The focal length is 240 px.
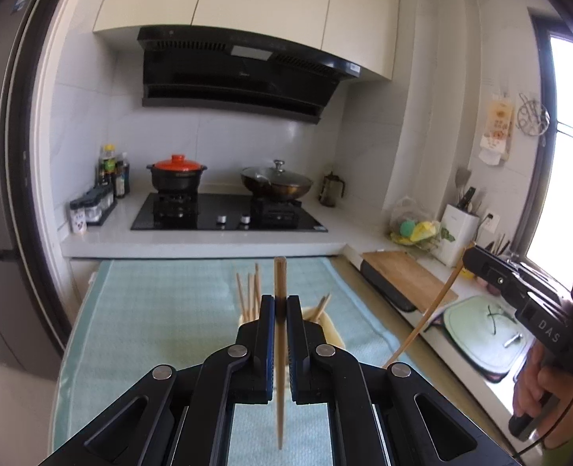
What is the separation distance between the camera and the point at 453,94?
0.769m

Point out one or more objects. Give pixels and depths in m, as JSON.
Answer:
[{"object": "bench", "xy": [201, 245], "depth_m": 0.714}, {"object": "pale green cloth", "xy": [154, 303], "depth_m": 0.518}]

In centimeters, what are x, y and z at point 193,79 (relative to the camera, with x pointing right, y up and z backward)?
(-38.7, 65.7, -83.8)

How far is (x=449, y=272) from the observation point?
0.847 m

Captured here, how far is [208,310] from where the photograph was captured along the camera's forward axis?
54.8cm

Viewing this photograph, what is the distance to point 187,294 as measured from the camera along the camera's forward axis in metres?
0.580

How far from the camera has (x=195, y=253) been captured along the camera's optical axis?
0.716 metres

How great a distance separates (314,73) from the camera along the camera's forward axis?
937 mm

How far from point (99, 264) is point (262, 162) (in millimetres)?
939

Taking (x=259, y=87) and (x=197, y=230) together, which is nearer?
(x=197, y=230)

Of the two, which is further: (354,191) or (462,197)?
(354,191)

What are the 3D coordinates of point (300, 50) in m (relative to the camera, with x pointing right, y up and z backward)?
(0.062, 0.699, -0.741)

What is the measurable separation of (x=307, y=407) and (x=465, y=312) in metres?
0.561

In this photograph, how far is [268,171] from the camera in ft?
3.312

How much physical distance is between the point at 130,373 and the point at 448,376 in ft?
2.363

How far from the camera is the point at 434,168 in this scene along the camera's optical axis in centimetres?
93.7

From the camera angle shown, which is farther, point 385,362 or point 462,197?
point 462,197

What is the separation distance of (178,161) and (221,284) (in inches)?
20.72
